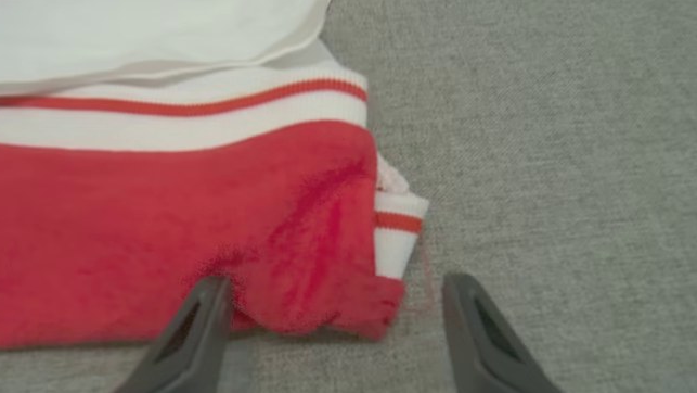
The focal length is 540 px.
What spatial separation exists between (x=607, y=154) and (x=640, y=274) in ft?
0.115

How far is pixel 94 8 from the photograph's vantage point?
0.147 m

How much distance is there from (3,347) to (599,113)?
0.512ft

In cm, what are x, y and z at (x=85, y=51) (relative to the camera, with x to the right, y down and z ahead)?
(-6.9, -3.8, 13.9)

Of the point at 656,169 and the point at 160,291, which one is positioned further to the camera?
the point at 656,169

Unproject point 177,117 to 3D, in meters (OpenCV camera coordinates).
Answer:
(-0.043, -0.020, 0.134)

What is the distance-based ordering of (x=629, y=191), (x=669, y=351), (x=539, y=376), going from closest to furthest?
1. (x=539, y=376)
2. (x=669, y=351)
3. (x=629, y=191)

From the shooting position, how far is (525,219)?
4.96 inches

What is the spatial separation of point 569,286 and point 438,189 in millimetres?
37

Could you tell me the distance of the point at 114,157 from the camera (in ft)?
0.416

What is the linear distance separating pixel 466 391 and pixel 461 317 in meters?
0.012

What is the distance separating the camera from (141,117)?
134 millimetres

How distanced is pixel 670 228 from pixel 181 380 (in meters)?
0.113

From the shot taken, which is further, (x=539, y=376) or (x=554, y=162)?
(x=554, y=162)

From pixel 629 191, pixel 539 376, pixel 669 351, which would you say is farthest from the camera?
pixel 629 191

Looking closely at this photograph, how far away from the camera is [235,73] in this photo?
0.142 meters

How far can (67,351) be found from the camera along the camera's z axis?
0.105m

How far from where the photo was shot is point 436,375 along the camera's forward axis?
103 mm

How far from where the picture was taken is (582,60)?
164mm

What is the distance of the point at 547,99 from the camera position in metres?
0.153

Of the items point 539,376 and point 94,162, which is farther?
point 94,162

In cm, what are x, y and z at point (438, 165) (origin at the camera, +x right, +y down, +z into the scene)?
(2.3, -0.8, 13.6)

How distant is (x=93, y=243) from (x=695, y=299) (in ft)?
0.423
